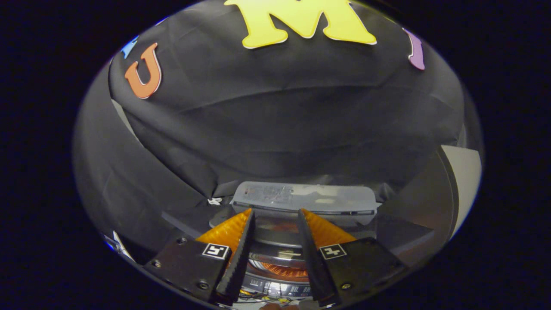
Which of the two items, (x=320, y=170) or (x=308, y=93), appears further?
(x=320, y=170)

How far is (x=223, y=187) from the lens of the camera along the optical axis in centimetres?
105.5

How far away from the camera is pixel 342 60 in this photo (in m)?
0.256

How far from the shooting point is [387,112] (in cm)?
37.4

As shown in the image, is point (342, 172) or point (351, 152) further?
point (342, 172)

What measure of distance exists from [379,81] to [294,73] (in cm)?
27.7

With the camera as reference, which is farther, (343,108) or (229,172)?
(229,172)

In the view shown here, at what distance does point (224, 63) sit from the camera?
11.36 inches

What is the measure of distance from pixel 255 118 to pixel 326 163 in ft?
1.494

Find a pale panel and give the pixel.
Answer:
(464, 181)

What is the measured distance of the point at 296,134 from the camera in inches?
21.22

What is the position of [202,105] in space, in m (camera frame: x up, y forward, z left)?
(0.223, 0.434, 0.295)

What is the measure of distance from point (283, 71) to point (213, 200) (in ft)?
4.026

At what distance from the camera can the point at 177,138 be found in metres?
0.604

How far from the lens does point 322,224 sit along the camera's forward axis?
0.110 m

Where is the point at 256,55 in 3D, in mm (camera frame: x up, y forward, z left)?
(316, 271, 63)

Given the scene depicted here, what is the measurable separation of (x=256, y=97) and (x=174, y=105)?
37.6 centimetres

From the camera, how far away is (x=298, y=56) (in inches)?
10.52
